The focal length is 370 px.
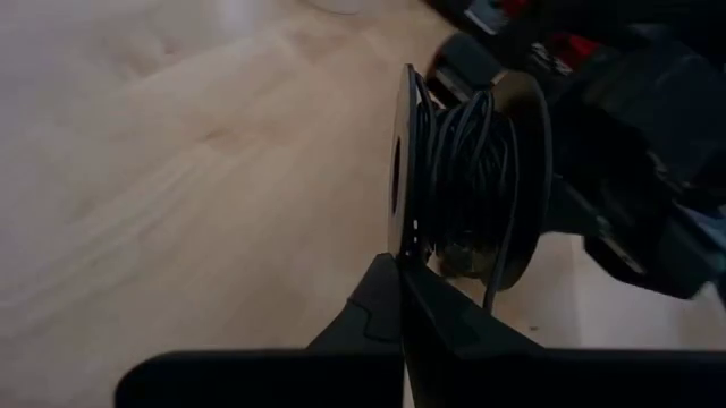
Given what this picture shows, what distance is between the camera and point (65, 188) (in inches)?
5.38

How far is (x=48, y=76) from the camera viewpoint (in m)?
0.159

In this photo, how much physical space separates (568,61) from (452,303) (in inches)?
21.23

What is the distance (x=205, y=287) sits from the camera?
14.3 cm

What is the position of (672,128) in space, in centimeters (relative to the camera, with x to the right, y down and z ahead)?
(12.4, -3.2, 14.8)

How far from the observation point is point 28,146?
0.454ft

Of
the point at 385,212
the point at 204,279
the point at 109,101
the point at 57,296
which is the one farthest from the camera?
the point at 385,212

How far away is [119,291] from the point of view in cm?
12.7

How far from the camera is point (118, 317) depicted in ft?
0.401

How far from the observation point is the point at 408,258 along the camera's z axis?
0.099 m

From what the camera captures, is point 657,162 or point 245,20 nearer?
point 657,162

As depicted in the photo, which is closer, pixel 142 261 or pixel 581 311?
pixel 142 261

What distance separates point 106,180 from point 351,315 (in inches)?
5.17

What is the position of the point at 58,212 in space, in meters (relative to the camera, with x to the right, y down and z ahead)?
(-0.111, 0.002, 0.131)

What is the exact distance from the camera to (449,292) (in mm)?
79

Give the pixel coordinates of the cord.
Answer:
(461, 147)

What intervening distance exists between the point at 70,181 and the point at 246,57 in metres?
0.137

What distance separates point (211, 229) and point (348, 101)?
0.152 m
